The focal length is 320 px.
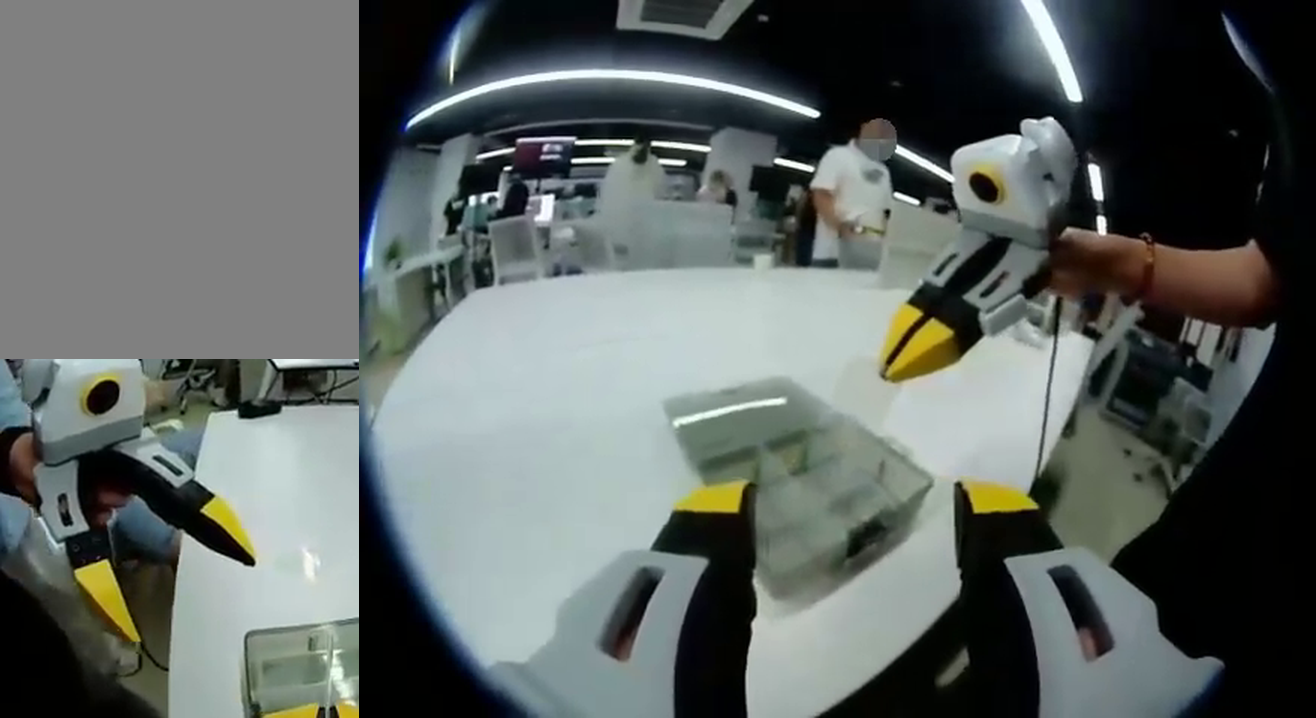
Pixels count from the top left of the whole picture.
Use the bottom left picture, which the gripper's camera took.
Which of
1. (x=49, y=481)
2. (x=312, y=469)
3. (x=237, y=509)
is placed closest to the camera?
(x=49, y=481)

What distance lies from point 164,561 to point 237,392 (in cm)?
245.9

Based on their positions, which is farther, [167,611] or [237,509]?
[167,611]

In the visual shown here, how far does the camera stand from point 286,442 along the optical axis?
1.896ft

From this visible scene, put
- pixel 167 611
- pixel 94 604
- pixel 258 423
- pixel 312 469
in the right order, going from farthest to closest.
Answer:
pixel 167 611 > pixel 258 423 > pixel 312 469 > pixel 94 604

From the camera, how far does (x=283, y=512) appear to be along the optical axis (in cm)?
42.0

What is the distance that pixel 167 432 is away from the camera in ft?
3.913

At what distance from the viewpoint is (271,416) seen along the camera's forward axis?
0.692 meters

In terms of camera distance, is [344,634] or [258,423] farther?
[258,423]

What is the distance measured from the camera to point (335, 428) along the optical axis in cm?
59.2

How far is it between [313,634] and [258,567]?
12.7 centimetres

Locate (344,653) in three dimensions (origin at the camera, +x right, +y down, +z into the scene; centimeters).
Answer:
(14.3, 10.5, 24.9)

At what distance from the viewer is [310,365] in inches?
26.29

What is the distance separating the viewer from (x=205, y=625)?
0.320m

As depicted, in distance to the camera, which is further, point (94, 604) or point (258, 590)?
point (258, 590)

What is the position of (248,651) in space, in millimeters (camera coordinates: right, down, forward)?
(50, 88, 238)

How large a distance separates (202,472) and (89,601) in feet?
1.380

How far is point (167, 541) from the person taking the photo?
0.842 metres

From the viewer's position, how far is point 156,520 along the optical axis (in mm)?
862

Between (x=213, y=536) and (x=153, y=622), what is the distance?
3.674ft

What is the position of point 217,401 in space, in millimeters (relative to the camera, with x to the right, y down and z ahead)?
(283, -1343, 2989)

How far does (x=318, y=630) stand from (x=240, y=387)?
275.2cm

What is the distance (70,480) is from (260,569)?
239 mm
